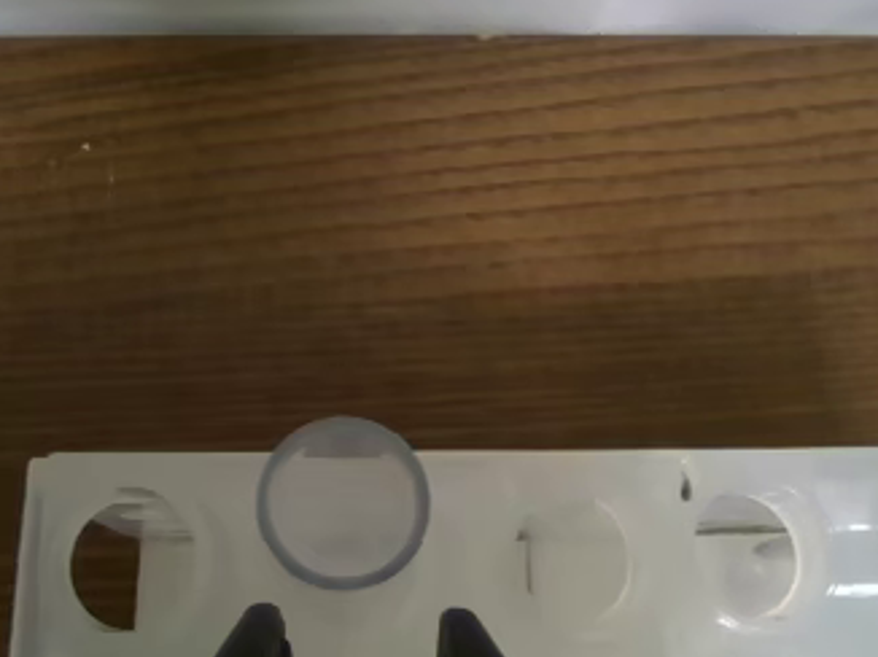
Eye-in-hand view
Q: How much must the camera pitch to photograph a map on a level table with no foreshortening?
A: Approx. 20°.
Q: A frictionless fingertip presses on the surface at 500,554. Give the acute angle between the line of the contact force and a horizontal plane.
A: Approx. 84°.
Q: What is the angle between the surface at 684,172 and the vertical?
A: Approx. 90°.
